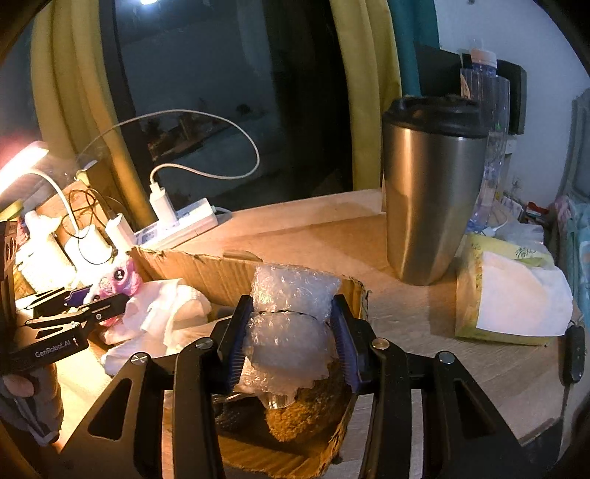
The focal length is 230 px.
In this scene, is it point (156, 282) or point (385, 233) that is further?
point (385, 233)

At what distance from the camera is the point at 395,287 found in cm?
20.7

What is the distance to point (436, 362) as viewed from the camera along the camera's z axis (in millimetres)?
61

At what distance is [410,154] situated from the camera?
13.1 cm

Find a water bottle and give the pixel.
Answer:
(487, 111)

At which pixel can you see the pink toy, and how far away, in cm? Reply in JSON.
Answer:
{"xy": [118, 276], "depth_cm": 16.8}

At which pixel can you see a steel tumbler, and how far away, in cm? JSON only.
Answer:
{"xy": [428, 192], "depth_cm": 13.9}

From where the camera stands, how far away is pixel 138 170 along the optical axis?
0.48 metres

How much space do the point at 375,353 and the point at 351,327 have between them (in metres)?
0.02

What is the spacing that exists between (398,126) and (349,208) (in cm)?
20.4

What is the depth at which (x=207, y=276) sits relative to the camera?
20.2 cm

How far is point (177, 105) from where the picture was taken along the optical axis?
530 millimetres

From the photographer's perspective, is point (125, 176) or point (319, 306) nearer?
point (319, 306)

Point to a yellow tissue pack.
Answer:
(509, 291)

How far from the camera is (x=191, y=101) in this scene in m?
0.55

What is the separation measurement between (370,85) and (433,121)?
613 mm

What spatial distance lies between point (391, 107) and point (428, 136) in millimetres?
54

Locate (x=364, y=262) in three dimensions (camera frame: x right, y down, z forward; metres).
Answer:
(0.082, 0.023, 0.243)

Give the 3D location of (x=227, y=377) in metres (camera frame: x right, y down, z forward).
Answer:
(-0.021, 0.046, 0.064)

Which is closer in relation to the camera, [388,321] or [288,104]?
[388,321]

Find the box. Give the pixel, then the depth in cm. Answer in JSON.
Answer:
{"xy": [207, 265], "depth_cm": 19.1}

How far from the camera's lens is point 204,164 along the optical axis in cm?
63.4
